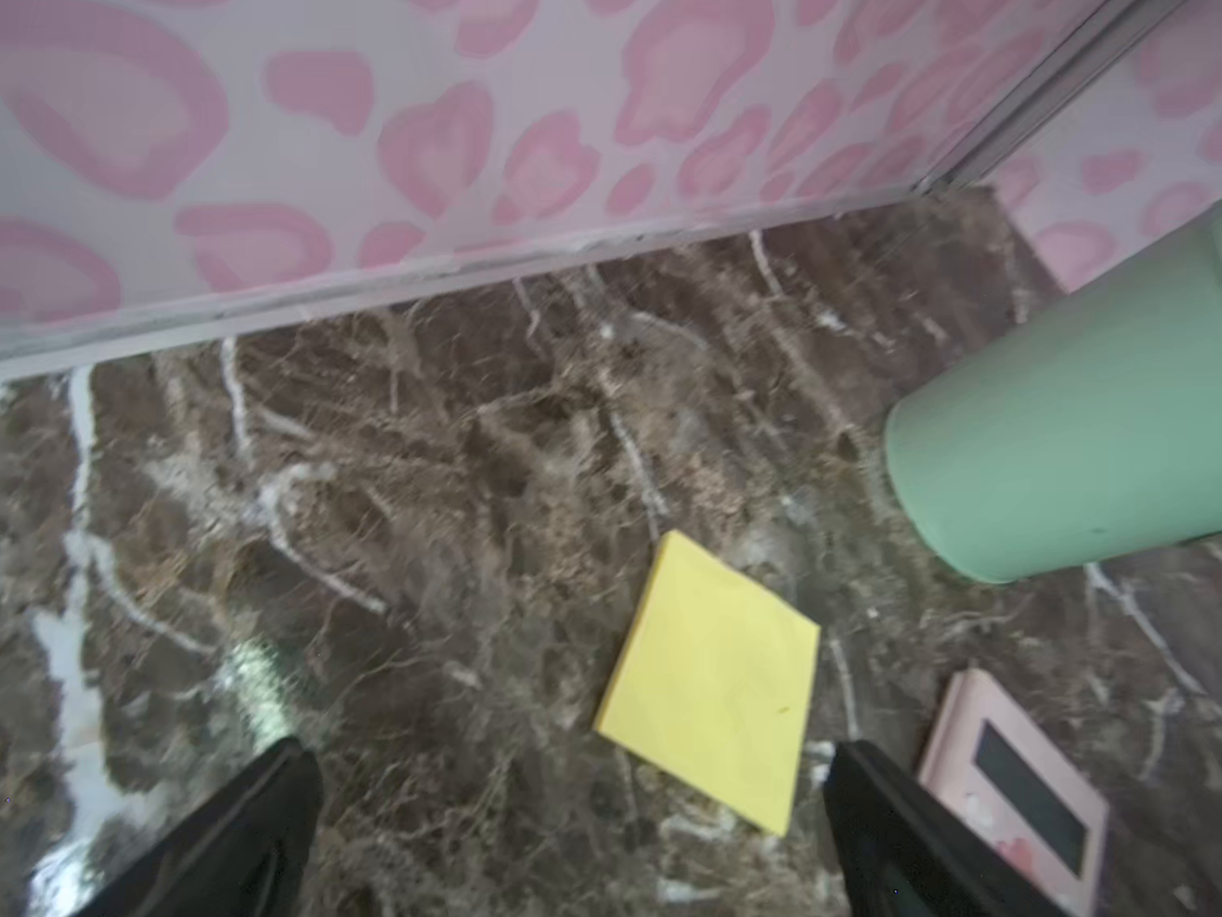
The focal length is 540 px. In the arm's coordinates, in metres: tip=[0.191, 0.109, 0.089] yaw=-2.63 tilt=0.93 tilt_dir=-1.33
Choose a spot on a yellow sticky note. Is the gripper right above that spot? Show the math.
Yellow sticky note: pixel (706, 700)
Spot straight below the gripper: (478, 743)
Offset right in the picture: about 0.081 m
Offset up in the picture: about 0.012 m
Picture right, in the arm's axes = (cos(yaw), sin(yaw)) = (cos(-2.63), sin(-2.63)) = (-0.872, -0.490)
Picture up, in the arm's axes = (-sin(yaw), cos(yaw)) = (0.490, -0.872)
Move = offset right * picture right + offset up * picture up = 0.081 * (-0.872, -0.490) + 0.012 * (0.490, -0.872) = (-0.065, -0.050) m
New position = tip + move = (0.191, 0.109) + (-0.065, -0.050) = (0.126, 0.059) m
Length of the move = sqrt((-0.065)^2 + (-0.050)^2) = 0.082 m
Lined up (within 0.02 m)? 0.082 >= 0.02, so no
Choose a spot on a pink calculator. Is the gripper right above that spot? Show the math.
Pink calculator: pixel (1003, 778)
Spot straight below the gripper: (478, 743)
Offset right in the picture: about 0.211 m
Offset up in the picture: about -0.015 m
Picture right, in the arm's axes = (cos(yaw), sin(yaw)) = (cos(-2.63), sin(-2.63)) = (-0.872, -0.490)
Picture up, in the arm's axes = (-sin(yaw), cos(yaw)) = (0.490, -0.872)
Move = offset right * picture right + offset up * picture up = 0.211 * (-0.872, -0.490) + (-0.015) * (0.490, -0.872) = (-0.191, -0.090) m
New position = tip + move = (0.191, 0.109) + (-0.191, -0.090) = (0.000, 0.019) m
Length of the move = sqrt((-0.191)^2 + (-0.090)^2) = 0.211 m
Lined up (within 0.02 m)? 0.211 >= 0.02, so no
